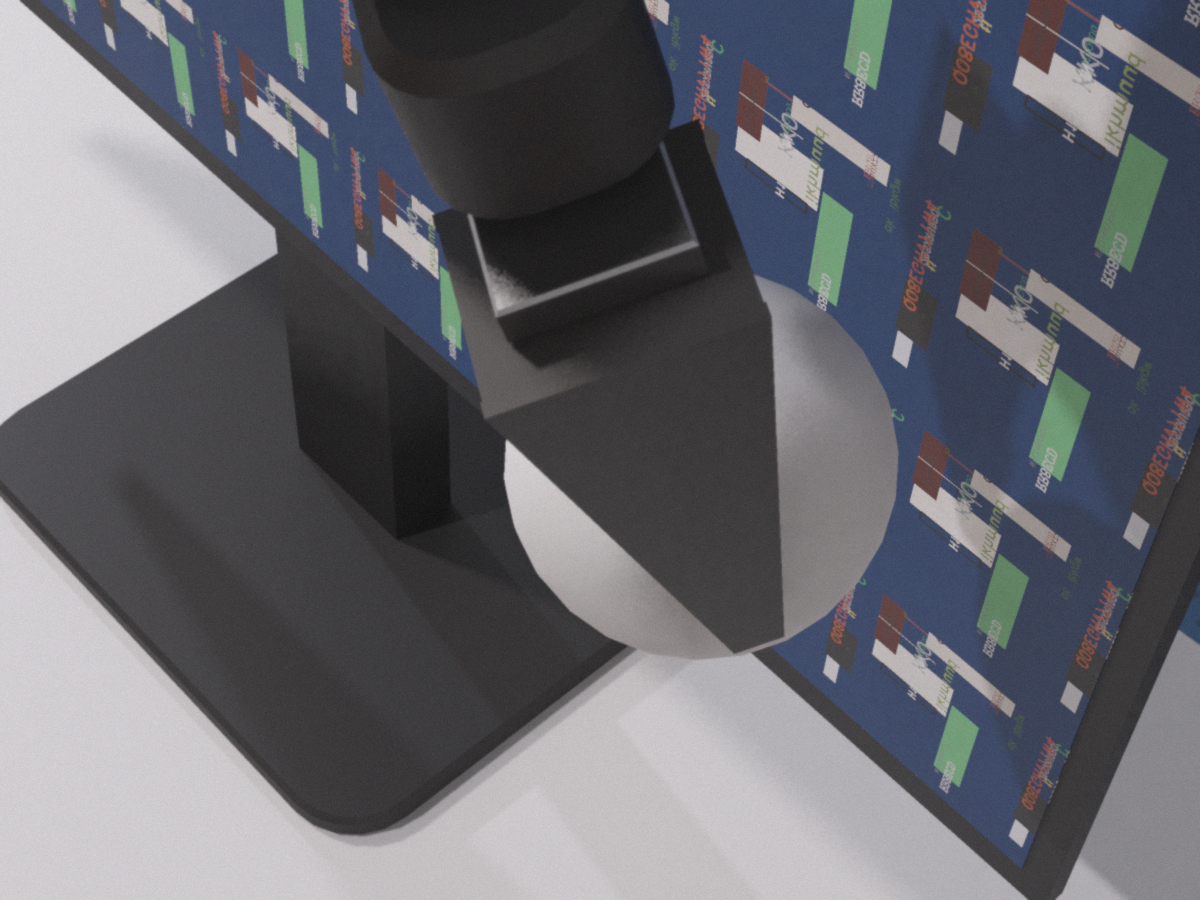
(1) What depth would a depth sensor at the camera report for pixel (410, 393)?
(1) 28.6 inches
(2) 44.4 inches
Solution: (1)
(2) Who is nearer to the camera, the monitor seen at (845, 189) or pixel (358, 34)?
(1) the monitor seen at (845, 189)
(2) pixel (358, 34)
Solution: (1)
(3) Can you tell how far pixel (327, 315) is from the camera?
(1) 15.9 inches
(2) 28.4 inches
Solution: (2)
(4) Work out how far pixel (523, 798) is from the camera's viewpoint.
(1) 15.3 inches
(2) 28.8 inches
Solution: (2)
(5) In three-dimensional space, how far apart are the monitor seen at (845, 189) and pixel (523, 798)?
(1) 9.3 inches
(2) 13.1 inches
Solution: (2)
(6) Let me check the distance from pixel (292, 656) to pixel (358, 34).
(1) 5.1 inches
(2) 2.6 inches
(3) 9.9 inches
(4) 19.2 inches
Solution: (3)
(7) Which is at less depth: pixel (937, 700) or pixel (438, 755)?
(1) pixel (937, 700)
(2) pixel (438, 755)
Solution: (1)
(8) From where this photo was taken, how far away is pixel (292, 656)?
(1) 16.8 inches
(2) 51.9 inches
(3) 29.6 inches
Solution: (3)
